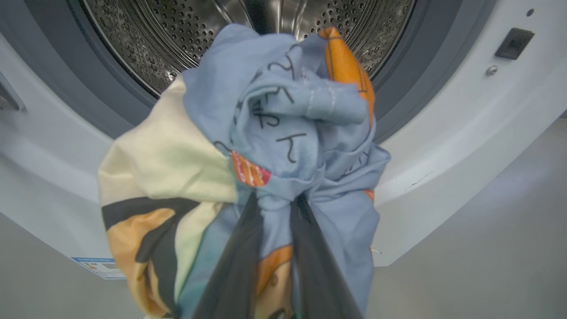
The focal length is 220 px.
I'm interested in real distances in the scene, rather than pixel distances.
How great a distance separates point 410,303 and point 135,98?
22.39 inches

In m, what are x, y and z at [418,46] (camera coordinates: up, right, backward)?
(0.084, 0.105, -0.164)

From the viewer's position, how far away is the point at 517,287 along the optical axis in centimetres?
44.6

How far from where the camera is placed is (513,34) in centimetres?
13.1

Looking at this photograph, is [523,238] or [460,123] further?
[523,238]

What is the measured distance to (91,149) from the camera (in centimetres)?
16.5

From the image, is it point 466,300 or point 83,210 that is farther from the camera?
point 466,300

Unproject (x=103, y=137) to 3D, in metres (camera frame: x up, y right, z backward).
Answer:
(0.013, -0.134, -0.160)

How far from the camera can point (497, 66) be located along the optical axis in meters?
0.15

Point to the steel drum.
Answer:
(177, 44)

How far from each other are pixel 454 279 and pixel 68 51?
0.70 meters

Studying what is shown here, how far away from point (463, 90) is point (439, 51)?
38mm

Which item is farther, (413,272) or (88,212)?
(413,272)

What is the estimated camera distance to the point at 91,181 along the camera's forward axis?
0.617ft

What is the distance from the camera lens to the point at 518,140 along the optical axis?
18.3 centimetres

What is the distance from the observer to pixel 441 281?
44.9 cm

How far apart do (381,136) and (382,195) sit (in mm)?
84

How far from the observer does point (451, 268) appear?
468 mm
